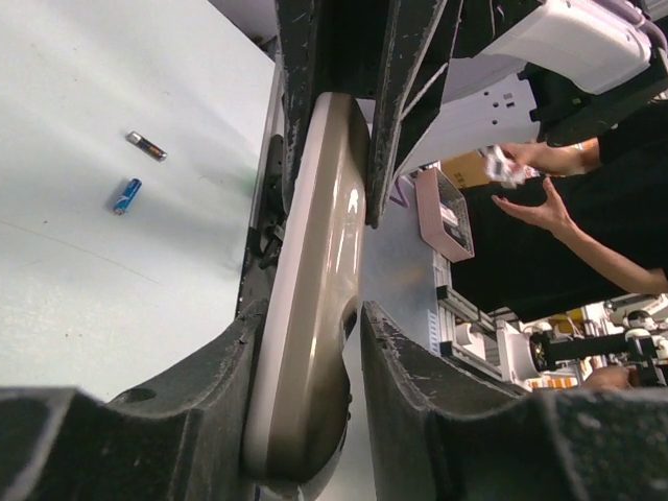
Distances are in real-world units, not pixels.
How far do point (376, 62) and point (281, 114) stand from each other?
526mm

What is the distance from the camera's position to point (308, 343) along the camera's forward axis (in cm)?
11.2

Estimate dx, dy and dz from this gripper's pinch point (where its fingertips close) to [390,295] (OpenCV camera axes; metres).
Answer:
(0.107, 0.061, 0.653)

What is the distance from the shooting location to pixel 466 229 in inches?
43.04

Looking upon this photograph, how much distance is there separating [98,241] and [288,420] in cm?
37.4

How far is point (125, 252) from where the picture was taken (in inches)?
16.89

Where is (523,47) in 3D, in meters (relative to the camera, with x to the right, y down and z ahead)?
(0.140, -0.150, 0.333)

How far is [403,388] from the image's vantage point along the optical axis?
8.0 cm

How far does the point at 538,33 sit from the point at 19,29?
448 millimetres

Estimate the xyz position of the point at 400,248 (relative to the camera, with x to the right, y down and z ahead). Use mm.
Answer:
(129, -3, 883)

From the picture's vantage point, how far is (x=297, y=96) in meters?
0.15

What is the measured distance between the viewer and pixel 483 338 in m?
1.06

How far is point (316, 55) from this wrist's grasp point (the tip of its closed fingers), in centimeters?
8.8

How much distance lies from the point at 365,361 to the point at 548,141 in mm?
431

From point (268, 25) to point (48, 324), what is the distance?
22.80 inches

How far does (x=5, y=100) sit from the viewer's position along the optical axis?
0.38 metres

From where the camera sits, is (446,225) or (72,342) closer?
(72,342)

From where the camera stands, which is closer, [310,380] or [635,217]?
[310,380]

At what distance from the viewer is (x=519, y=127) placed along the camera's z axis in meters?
0.47

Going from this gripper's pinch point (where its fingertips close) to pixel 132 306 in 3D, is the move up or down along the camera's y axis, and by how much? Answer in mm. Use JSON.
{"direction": "down", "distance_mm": 34}

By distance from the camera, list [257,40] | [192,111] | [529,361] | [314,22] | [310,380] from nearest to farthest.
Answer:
[310,380], [314,22], [192,111], [257,40], [529,361]

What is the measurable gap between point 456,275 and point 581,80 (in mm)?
753

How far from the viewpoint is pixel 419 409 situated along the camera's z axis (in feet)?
0.22

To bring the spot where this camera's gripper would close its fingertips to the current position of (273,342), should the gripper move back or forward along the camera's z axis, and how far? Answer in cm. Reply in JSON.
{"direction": "back", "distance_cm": 3.7}

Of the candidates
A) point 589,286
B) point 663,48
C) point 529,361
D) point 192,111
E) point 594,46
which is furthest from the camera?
point 529,361

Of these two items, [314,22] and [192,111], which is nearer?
[314,22]

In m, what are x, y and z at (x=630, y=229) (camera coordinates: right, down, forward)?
(0.561, -0.040, 0.860)
